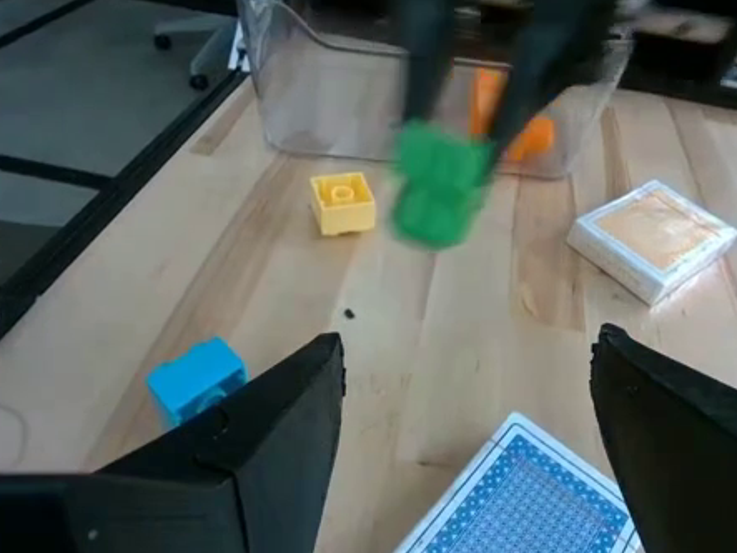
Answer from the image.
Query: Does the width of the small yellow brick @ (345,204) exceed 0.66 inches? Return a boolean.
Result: True
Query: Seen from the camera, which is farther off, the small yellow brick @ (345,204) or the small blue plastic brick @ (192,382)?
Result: The small yellow brick.
